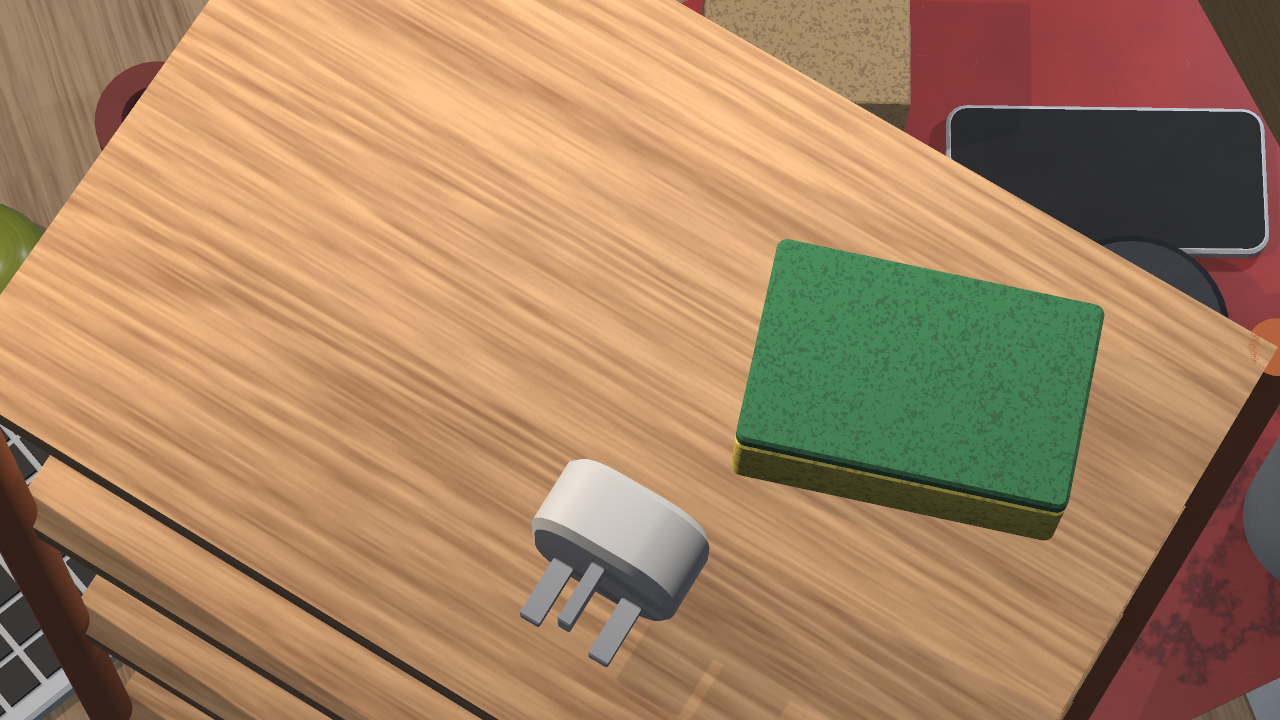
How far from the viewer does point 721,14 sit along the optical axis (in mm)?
1677

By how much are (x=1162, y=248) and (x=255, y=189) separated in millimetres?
677

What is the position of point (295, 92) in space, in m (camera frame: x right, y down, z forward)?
(-0.100, -0.078, 1.118)

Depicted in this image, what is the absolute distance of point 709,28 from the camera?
44.35 inches

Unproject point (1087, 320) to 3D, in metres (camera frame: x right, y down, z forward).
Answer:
(0.124, -0.011, 1.063)

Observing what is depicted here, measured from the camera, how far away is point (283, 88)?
44.02 inches

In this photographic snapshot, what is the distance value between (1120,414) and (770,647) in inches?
4.79

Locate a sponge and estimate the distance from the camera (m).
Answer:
(918, 390), 1.056 m

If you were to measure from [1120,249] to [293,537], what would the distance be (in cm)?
69.6

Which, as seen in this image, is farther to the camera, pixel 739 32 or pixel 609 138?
pixel 739 32

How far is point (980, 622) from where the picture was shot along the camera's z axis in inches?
42.25

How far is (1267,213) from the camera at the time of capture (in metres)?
1.729

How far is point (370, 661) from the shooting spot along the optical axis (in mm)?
1212

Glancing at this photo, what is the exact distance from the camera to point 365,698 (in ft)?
3.966

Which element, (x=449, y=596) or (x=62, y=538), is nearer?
(x=449, y=596)

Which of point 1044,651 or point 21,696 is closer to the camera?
point 1044,651

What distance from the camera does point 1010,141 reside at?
1.736 meters

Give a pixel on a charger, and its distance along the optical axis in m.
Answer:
(613, 552), 1.032 m

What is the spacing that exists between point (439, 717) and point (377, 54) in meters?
0.220
